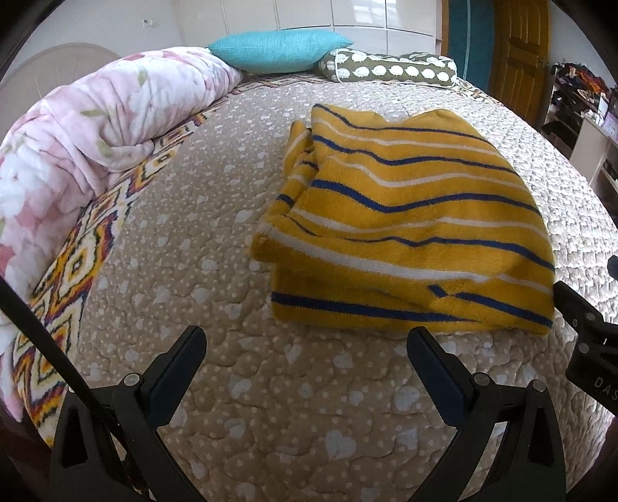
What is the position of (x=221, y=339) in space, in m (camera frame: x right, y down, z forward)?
(-0.055, 0.052, 0.140)

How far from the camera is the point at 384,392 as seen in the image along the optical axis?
0.363ft

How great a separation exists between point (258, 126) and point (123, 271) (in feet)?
0.971

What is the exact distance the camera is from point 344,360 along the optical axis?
12.6cm

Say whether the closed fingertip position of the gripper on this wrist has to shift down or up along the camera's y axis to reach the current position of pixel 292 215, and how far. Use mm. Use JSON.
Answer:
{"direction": "up", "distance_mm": 59}

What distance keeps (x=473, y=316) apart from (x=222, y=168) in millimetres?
290

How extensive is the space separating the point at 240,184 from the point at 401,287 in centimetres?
20.2

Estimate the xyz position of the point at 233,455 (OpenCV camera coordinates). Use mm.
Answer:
(-40, 106, 90)

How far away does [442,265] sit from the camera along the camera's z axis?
97mm

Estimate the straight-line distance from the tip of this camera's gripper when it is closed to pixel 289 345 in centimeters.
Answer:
2.1

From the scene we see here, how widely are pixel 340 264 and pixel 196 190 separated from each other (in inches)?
8.48

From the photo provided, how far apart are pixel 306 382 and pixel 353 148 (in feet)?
0.508

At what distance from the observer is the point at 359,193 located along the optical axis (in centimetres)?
13.4

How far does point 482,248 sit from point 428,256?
3.6 cm

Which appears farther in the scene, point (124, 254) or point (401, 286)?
point (124, 254)

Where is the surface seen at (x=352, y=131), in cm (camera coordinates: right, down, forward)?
(3.7, -10.4, 17.2)

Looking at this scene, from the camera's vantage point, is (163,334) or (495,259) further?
(163,334)

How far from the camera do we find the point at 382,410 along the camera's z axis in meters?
0.105

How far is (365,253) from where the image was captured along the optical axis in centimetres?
10.0

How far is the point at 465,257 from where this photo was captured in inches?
3.87

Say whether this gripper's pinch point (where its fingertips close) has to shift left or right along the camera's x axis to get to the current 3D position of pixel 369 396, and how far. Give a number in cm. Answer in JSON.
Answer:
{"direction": "right", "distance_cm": 3.4}

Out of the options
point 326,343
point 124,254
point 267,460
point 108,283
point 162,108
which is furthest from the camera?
point 162,108

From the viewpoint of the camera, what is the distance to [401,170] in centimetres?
15.1

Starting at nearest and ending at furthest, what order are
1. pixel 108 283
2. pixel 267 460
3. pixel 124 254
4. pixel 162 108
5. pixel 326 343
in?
pixel 267 460 → pixel 326 343 → pixel 108 283 → pixel 124 254 → pixel 162 108

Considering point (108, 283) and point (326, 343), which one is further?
point (108, 283)

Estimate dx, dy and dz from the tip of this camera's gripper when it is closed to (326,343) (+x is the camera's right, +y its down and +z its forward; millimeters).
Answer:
(12, 15, 4)

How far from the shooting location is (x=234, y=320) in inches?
5.84
